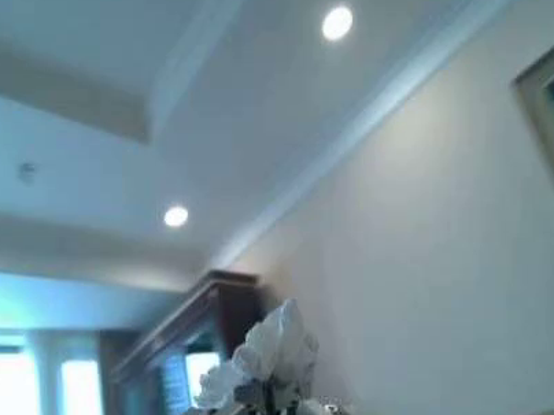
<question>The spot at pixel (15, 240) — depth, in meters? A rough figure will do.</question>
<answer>2.71 m</answer>
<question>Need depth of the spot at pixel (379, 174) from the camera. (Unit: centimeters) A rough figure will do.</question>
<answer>259 cm</answer>
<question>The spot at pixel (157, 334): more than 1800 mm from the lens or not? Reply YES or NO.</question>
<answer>YES</answer>
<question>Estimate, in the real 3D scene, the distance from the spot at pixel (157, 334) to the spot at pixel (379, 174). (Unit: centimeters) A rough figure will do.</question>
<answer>186 cm</answer>
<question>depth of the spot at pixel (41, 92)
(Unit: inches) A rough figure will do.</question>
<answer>82 in</answer>
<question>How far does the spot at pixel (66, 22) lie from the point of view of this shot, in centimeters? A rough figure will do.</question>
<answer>196 cm</answer>
